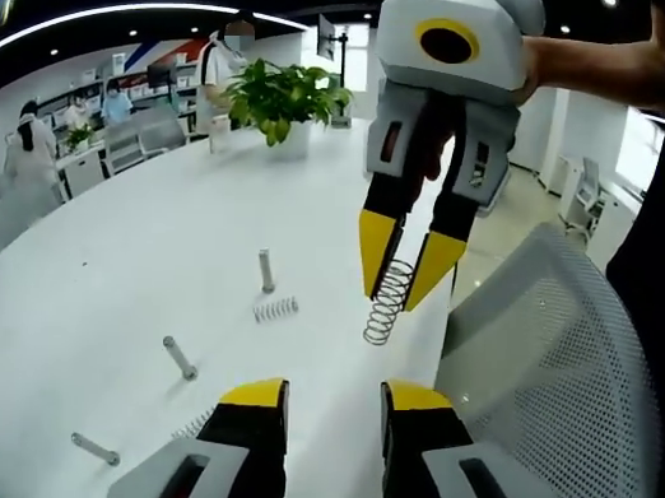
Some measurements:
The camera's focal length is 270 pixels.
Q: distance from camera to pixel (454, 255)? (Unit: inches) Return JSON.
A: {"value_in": 5.0}
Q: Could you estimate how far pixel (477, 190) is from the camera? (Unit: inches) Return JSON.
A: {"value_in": 4.8}
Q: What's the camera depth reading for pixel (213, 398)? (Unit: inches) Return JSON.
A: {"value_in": 8.1}
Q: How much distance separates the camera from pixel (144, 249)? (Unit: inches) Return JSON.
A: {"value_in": 15.7}
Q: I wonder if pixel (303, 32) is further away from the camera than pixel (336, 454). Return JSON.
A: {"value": true}
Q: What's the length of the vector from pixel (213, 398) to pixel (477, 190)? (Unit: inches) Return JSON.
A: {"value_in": 10.5}
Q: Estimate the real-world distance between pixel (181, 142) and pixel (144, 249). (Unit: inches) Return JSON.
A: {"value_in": 80.6}
